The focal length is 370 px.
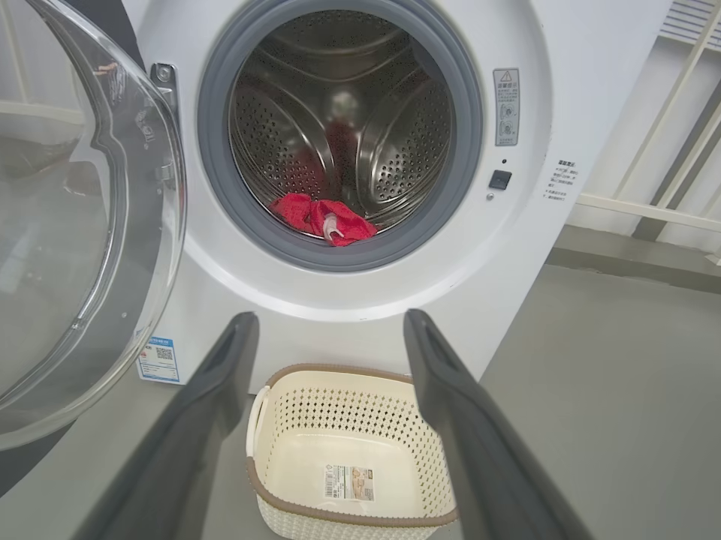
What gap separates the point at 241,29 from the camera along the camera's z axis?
1.213ft

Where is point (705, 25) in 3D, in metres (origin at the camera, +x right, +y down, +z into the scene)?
(1.083, -0.769, 1.142)

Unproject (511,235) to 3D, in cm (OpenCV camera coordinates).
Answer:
(19.7, -4.5, 49.7)

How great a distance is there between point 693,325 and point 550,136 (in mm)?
1191

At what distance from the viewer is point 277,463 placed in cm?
59.6

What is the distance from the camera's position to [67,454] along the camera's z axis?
0.536m

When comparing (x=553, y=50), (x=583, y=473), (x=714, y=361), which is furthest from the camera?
(x=714, y=361)

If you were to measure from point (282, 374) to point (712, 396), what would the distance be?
1069 millimetres

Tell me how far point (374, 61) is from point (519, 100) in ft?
1.189

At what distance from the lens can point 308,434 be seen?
2.116 ft

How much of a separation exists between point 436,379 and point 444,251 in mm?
456

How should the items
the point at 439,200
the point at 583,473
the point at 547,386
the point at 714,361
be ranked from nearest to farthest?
1. the point at 439,200
2. the point at 583,473
3. the point at 547,386
4. the point at 714,361

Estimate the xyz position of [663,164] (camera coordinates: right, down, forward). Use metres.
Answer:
(1.145, -0.399, 1.434)

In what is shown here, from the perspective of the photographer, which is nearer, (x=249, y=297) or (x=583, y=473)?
(x=249, y=297)

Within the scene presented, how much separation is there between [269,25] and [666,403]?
1123 mm

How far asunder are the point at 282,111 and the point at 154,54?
1.280ft

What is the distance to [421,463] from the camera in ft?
2.033

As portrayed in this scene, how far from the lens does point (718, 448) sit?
803 millimetres

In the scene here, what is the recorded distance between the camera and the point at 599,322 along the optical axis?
3.754 ft

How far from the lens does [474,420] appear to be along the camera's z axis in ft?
0.250

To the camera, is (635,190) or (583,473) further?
(635,190)

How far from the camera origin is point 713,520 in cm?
65.9

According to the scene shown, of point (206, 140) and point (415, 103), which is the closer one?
point (206, 140)
